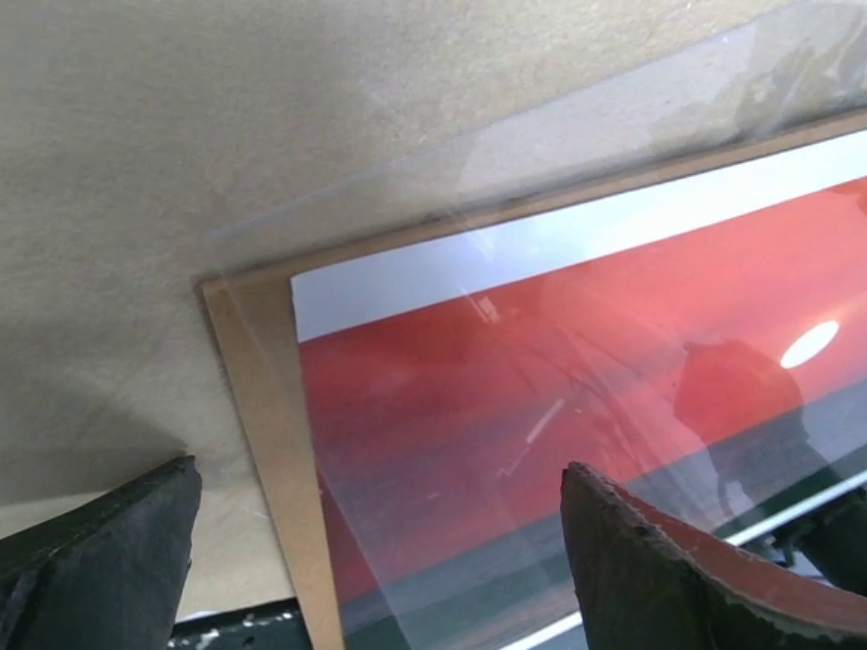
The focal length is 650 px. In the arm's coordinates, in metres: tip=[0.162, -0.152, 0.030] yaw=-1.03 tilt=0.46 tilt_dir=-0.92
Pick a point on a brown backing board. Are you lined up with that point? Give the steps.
Brown backing board: pixel (271, 435)
Spot straight below the gripper: (353, 423)
Error right in the image: about -0.020 m
Error up in the image: about 0.006 m
Image right, in the arm's axes = (cos(yaw), sin(yaw)) = (cos(-1.03), sin(-1.03)) = (0.515, -0.857)
Image up, in the arm's axes = (-sin(yaw), cos(yaw)) = (0.857, 0.515)
Move = error right * image right + error up * image up = -0.020 * (0.515, -0.857) + 0.006 * (0.857, 0.515) = (-0.005, 0.020) m
Target = tip + move = (0.162, -0.152) + (-0.005, 0.020) = (0.157, -0.132) m
Distance to move = sqrt((-0.005)^2 + 0.020^2) = 0.021 m
Lined up (within 0.02 m)? 0.021 >= 0.02, so no
